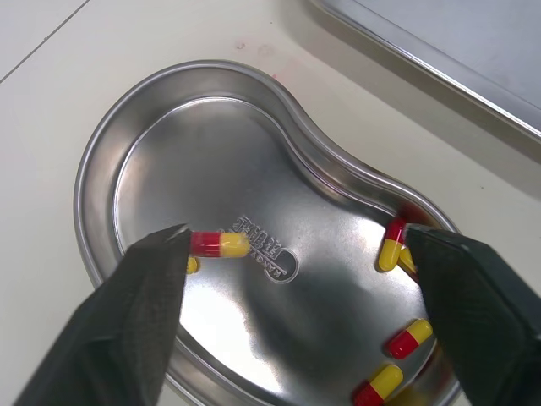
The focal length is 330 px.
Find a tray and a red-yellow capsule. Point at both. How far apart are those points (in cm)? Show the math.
Tray: pixel (209, 145), depth ≈ 16.6 cm
Red-yellow capsule: pixel (393, 243), depth ≈ 14.3 cm
Gap across the image ≈ 9.5 cm
Depth gap = 16.6 − 14.3 = 2.3 cm
Total distance = √(gap across the image² + depth gap²) = √(9.5² + 2.3²) = 9.8 cm
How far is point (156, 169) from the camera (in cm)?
16.7
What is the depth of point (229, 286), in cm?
15.0
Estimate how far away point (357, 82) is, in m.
0.170
